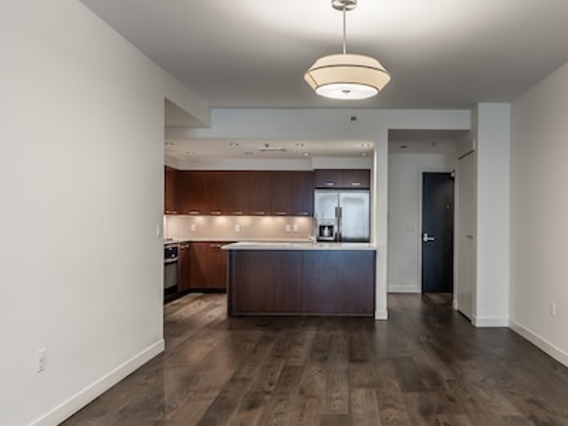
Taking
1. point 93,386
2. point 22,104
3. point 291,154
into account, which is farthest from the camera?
point 291,154

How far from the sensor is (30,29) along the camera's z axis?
113 inches

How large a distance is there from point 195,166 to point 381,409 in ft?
21.5

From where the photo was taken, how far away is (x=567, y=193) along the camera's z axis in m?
4.06

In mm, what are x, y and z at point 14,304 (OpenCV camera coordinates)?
(-1382, 476, 2760)

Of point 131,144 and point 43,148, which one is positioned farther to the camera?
point 131,144

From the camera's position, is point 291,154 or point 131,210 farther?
point 291,154

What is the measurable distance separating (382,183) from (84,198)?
12.1ft

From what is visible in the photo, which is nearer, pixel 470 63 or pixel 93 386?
pixel 93 386

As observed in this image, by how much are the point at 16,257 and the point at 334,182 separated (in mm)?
6016

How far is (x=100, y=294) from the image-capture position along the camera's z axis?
11.9ft

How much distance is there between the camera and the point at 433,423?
2.92 m

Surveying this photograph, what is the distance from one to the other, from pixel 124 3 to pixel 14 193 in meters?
1.42

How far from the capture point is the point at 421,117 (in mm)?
6091

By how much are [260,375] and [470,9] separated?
10.1ft

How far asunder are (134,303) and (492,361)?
3.10 m

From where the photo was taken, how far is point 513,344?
15.6 ft

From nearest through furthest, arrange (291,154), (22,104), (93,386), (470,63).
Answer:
(22,104), (93,386), (470,63), (291,154)

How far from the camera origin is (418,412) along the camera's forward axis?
3.11m

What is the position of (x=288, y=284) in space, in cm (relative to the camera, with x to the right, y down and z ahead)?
(8, 93, 648)

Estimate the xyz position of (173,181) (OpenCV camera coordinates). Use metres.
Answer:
(-1.84, -0.54, 8.72)

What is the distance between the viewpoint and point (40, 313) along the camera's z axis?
2.96 meters

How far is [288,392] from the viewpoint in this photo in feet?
11.6
